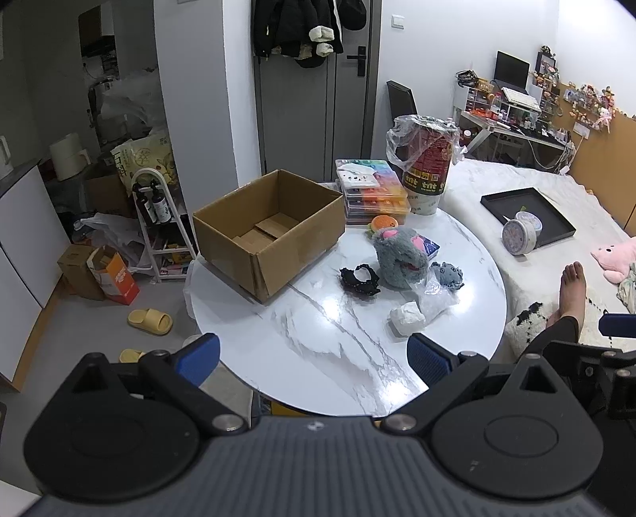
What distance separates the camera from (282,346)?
383 mm

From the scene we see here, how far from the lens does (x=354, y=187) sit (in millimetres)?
580

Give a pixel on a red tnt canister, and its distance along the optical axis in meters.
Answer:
[427, 167], 0.554 meters

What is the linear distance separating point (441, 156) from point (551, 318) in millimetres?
583

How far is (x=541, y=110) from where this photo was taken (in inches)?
62.25

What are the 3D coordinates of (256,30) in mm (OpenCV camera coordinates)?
(-333, -1349, 1279)

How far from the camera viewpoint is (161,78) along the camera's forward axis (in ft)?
2.60

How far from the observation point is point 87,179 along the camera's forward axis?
130.7cm

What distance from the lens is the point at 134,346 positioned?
113.0cm

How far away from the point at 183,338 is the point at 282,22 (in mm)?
1679

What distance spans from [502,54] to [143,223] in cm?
252.7

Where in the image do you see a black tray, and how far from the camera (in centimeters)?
(554, 223), 105.2 centimeters

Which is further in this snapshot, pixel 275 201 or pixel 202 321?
pixel 275 201

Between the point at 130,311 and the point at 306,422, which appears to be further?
the point at 130,311

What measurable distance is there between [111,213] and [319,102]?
1.49 m

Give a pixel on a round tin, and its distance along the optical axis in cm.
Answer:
(518, 236), 89.9 cm

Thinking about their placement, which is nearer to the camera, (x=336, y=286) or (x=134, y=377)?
(x=134, y=377)

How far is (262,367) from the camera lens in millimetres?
359

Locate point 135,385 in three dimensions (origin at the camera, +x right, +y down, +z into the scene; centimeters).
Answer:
(-5.9, 4.0, 8.0)

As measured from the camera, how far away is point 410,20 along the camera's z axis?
4.416 feet
